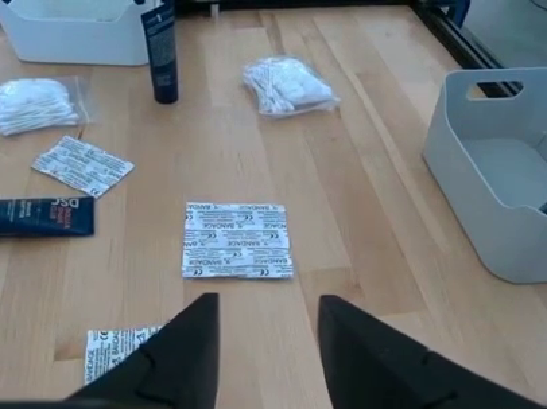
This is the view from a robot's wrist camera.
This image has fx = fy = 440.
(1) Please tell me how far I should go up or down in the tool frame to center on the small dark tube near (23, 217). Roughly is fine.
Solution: 54 mm down
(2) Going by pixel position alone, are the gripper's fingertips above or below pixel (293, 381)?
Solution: above
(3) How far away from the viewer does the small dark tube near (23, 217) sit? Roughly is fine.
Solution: around 365 mm
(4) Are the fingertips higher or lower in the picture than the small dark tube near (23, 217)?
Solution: lower
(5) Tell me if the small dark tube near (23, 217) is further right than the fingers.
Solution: no
